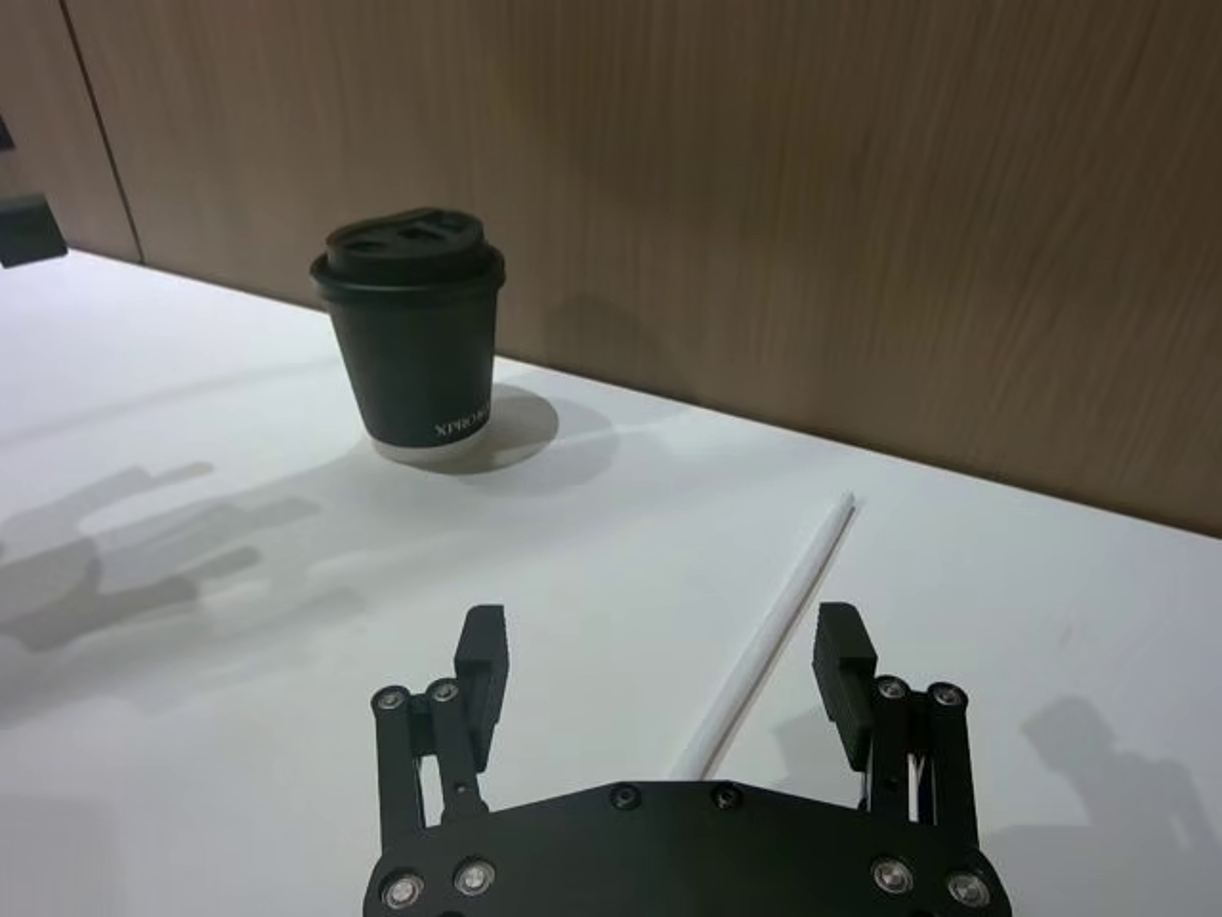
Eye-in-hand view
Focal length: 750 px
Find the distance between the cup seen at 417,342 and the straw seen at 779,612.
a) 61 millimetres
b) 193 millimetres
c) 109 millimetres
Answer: b
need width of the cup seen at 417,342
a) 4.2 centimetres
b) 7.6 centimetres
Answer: b
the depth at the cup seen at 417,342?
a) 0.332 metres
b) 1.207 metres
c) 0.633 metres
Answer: a
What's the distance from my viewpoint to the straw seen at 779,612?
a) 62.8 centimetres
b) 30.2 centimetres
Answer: b
